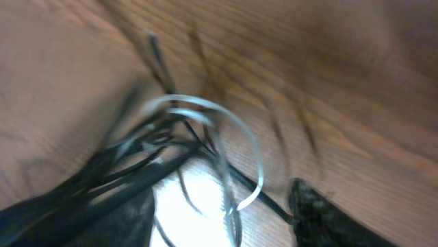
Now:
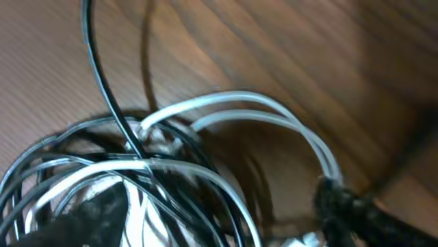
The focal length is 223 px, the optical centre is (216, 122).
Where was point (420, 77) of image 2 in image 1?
[354, 75]
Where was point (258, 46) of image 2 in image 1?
[268, 77]
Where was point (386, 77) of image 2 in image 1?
[337, 78]
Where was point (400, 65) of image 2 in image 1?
[342, 71]
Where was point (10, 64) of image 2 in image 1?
[142, 111]
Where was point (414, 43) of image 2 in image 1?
[346, 60]
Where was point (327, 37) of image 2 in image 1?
[302, 65]
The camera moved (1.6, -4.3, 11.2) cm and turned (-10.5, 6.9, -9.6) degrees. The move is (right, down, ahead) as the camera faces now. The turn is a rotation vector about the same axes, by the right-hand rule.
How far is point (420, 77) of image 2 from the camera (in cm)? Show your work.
Match in image 1: (354, 75)
Lens distortion: small
Without the rotation = (354, 75) rotated by (10.5, -6.9, 9.6) degrees = (334, 57)
Shift in x = 334 - 420 = -86 px
Pixels from centre = 334 - 216 = 118 px
Depth = (focal length * move right - pixels from centre * move ahead) / shift = (223 * 1.6 - 118 * 11.2) / (-86) = (356.8 - 1321.6) / (-86) = -964.8 / (-86) = 11.2 cm
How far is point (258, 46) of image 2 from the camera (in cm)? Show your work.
Match in image 1: (268, 77)
Lens distortion: small
Without the rotation = (268, 77) rotated by (10.5, -6.9, 9.6) degrees = (253, 42)
Shift in x = 253 - 258 = -5 px, too small to triangulate
Depth by eye: about 12.0 cm
